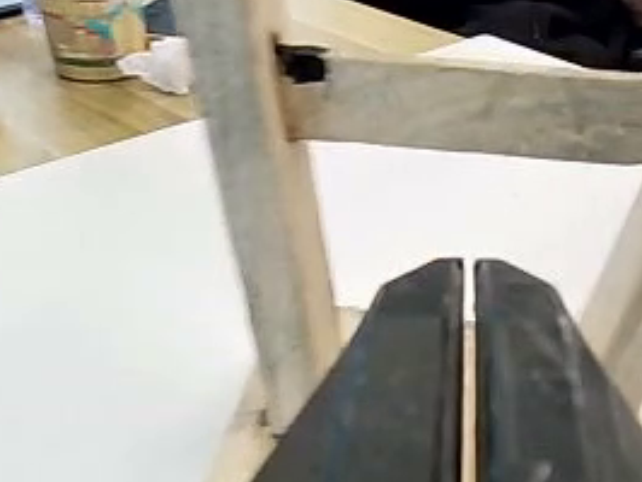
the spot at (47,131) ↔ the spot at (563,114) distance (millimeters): 337
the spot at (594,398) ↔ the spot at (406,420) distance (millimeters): 17
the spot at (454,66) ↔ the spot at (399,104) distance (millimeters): 13
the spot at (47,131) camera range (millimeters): 411
